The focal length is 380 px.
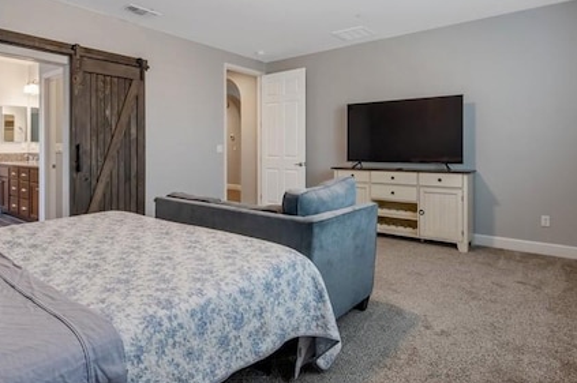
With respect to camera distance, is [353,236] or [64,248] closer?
[64,248]

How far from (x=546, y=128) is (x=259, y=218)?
3426 millimetres

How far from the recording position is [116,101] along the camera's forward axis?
395 cm

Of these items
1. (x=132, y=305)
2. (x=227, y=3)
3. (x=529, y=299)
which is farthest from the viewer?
(x=227, y=3)

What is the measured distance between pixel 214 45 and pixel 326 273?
3.92 meters

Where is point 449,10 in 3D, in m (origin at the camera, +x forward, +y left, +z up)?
(3.98, -1.67, 1.91)

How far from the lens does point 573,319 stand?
8.79 ft

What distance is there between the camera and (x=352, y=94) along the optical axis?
5.29 m

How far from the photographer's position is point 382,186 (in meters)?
4.69

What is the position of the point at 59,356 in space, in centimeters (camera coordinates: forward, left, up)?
(89, 55, -39)

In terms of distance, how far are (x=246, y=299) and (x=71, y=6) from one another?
3617mm

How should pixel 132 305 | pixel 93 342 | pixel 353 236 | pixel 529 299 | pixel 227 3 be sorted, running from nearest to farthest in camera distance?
pixel 93 342 < pixel 132 305 < pixel 353 236 < pixel 529 299 < pixel 227 3

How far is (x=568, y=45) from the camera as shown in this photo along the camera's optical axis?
12.8ft

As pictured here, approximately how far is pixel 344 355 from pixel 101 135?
3.22m

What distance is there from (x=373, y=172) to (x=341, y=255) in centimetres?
255

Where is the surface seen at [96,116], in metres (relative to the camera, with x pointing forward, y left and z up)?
(3.78, 2.04, 0.79)

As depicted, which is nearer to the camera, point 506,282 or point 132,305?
point 132,305

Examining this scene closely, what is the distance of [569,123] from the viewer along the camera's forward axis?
400 centimetres

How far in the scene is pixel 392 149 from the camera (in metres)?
4.80

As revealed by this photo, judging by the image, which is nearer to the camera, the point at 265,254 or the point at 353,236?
the point at 265,254

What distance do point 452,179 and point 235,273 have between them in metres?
3.39

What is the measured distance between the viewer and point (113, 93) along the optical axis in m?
3.90

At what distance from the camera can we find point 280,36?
4693 millimetres
